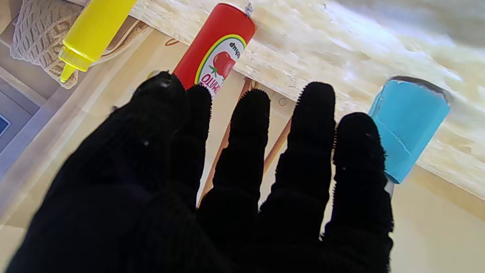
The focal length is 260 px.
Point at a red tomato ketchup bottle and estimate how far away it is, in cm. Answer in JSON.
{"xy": [226, 34], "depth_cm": 23.6}
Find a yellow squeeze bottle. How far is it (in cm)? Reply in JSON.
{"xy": [106, 12], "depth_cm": 32.7}
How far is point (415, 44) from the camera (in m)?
0.15
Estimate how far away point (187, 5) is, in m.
0.30
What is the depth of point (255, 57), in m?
0.34
